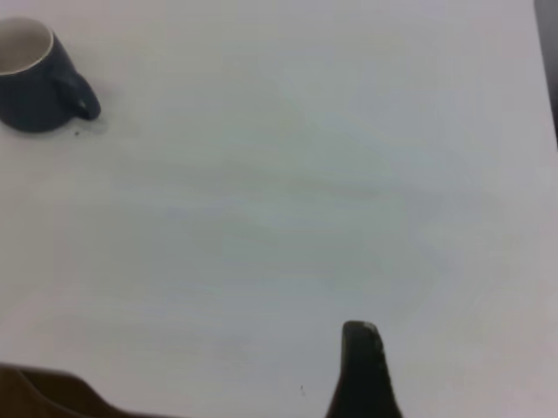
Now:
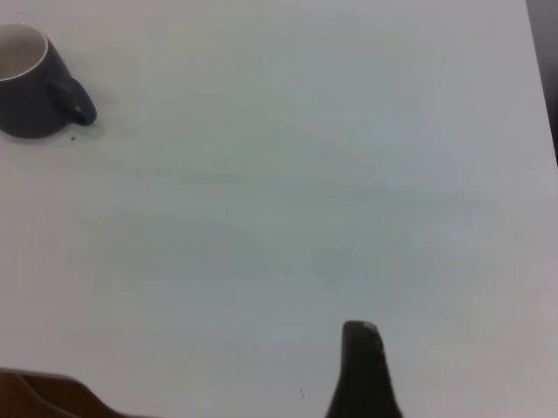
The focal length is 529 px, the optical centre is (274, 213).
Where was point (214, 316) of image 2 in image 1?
[216, 314]
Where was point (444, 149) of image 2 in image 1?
[448, 150]
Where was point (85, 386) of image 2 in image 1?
[86, 382]
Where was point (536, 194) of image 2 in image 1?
[540, 197]
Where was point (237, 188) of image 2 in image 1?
[240, 186]
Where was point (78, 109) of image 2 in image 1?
[83, 104]
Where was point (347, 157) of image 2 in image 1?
[351, 156]
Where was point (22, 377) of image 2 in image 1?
[22, 372]
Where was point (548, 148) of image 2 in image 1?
[553, 151]
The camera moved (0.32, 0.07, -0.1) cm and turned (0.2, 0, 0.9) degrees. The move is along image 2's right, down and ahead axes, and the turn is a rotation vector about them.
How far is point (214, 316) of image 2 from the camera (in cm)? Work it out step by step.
Same point in image 1: (216, 314)
Lens distortion: small
Without the rotation = (216, 314) rotated by (-0.2, 0, -0.9) degrees = (218, 317)
Shift in x = 218 - 214 = 4 px, too small to triangulate
Estimated depth ≈ 47.7 cm
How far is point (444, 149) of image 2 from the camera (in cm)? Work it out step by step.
Same point in image 1: (448, 150)
Lens distortion: small
Without the rotation = (448, 150) rotated by (-0.2, 0, -0.9) degrees = (447, 149)
Shift in x = 447 - 444 = 3 px, too small to triangulate
Estimated depth ≈ 56.6 cm
